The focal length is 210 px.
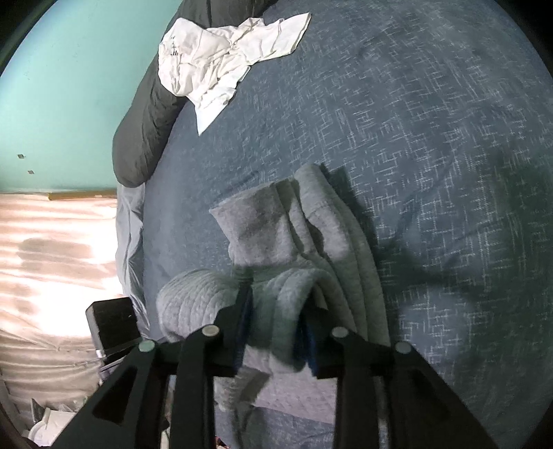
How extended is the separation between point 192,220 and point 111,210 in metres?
1.735

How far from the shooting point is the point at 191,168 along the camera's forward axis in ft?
1.553

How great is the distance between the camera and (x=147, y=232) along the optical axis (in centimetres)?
94.8

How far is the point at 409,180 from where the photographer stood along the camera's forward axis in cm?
13.5

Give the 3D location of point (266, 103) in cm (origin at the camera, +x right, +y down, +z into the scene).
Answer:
(-1.2, -19.7, 27.0)

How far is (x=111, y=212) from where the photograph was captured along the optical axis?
153.2cm

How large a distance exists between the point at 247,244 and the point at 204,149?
339 mm

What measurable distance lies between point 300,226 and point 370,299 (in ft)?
0.284

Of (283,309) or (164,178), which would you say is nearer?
(283,309)

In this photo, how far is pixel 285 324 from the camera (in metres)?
0.091

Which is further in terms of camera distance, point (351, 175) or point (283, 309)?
point (351, 175)

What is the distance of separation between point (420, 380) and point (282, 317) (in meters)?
0.067

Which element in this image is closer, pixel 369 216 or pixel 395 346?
pixel 395 346

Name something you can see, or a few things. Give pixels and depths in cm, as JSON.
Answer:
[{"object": "dark pillow", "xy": [149, 121], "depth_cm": 57.8}]

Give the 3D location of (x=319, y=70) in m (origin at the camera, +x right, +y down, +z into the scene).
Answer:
(0.055, -0.200, 0.193)

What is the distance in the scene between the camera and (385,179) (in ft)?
0.494

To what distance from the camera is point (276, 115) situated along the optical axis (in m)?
0.253

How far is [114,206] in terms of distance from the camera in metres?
1.565
